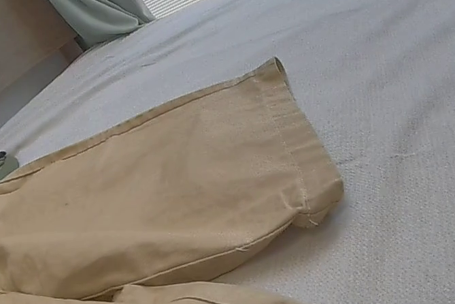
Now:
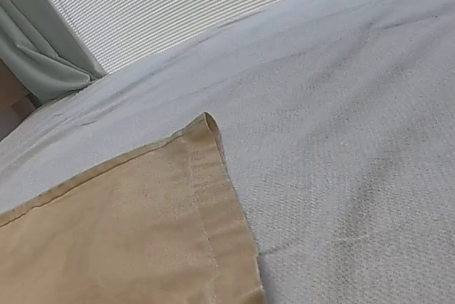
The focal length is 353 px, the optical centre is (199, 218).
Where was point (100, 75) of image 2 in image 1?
[148, 19]
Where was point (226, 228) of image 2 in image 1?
[305, 145]
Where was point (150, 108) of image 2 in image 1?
[213, 51]
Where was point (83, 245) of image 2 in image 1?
[178, 160]
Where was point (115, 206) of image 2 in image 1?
[201, 130]
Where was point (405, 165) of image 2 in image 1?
[443, 107]
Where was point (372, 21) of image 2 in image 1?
out of view
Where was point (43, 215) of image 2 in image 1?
[126, 140]
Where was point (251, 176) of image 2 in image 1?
[320, 110]
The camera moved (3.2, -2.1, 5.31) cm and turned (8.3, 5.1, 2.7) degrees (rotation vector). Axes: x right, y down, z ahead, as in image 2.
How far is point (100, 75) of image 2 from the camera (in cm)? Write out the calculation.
In image 1: (148, 19)
Lens distortion: too large to triangulate
Estimated depth ≈ 121.3 cm
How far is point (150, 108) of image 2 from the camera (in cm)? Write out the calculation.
In image 1: (213, 51)
Lens distortion: too large to triangulate
Estimated depth ≈ 45.9 cm
